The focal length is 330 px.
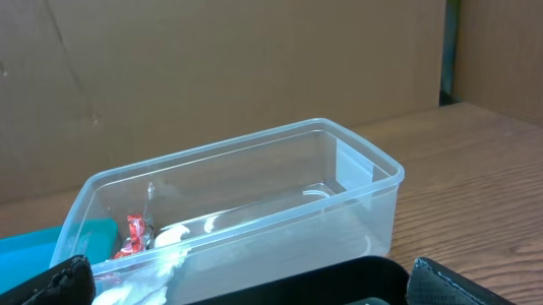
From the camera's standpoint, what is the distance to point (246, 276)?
0.288 m

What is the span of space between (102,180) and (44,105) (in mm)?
247

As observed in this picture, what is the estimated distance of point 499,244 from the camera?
0.342 metres

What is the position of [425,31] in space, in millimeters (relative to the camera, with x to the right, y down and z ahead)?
(285, -226, 630)

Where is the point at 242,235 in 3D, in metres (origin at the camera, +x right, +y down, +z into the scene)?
(-0.024, 0.066, 0.263)

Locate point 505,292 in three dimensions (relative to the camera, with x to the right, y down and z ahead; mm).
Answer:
(199, 119, 292)

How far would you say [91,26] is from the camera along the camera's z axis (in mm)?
492

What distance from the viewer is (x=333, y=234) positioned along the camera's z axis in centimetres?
29.8

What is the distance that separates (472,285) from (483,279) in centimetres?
28.6

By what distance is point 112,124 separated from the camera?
0.560 meters

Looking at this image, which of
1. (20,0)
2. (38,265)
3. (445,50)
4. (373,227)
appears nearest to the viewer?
(373,227)

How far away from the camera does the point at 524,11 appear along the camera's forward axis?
0.540m

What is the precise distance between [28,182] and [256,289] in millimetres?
522

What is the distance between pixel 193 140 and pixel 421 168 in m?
0.383

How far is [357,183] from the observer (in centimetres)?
39.5

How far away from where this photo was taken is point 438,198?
0.423 meters

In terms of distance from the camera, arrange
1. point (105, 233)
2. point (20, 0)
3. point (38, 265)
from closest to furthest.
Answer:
point (105, 233) < point (38, 265) < point (20, 0)

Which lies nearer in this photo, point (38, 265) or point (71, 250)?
point (71, 250)

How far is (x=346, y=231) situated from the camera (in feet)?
0.992

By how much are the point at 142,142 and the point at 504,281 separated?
1.772ft

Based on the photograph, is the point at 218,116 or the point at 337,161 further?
the point at 218,116

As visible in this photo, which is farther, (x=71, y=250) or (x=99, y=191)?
(x=99, y=191)

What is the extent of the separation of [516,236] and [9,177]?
2.444ft
